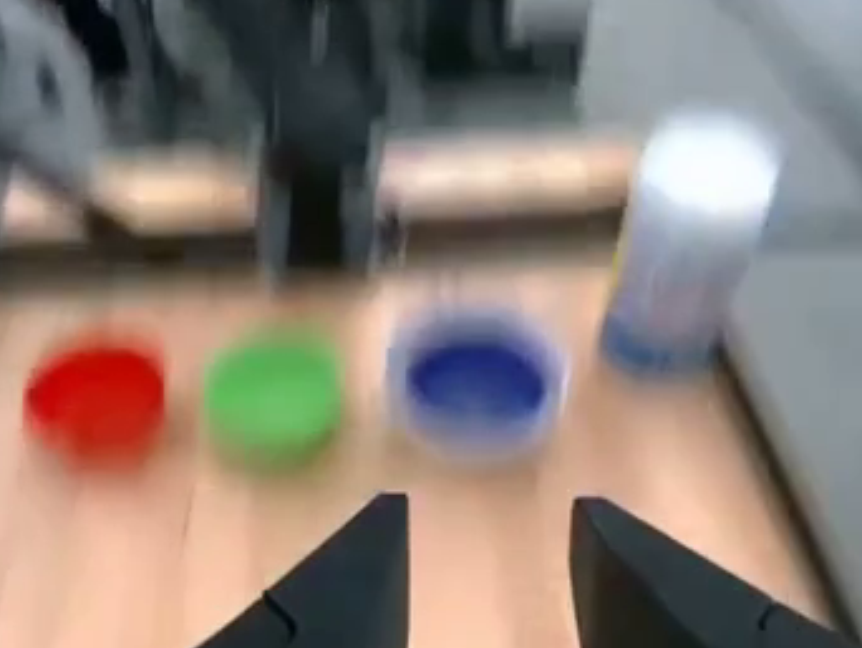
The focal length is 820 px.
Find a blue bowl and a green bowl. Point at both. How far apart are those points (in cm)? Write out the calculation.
Blue bowl: pixel (472, 361), depth ~ 73.5 cm
Green bowl: pixel (270, 389), depth ~ 73.8 cm
Gap across the image ~ 18.2 cm
Depth gap = 73.8 - 73.5 = 0.3 cm
Straight-line distance = sqrt(gap across the image**2 + depth gap**2) = sqrt(18.2**2 + 0.3**2) = 18.2 cm
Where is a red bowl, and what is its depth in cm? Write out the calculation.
Position in the image: (91, 402)
Edge pixels: (26, 403), (165, 403)
Span in the image = 165 - 26 = 139 px
Actual span ~ 11.3 cm
Depth = focal length * actual span / span in the image = 820 * 11.3 / 139 = 66.7 cm
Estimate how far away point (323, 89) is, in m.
0.746
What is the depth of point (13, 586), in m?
0.626
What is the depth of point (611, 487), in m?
0.695
